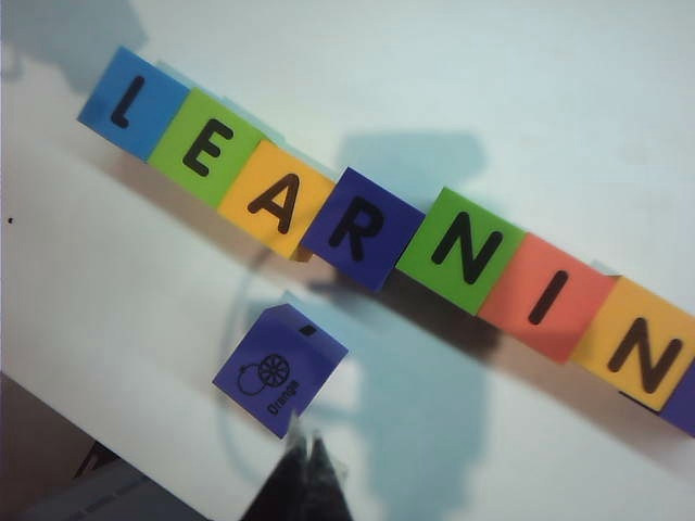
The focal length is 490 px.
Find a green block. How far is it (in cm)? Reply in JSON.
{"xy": [454, 216], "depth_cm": 26.8}
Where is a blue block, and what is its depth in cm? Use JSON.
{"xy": [363, 228], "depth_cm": 27.4}
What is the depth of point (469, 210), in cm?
26.6
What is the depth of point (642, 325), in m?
0.255
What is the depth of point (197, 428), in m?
0.340
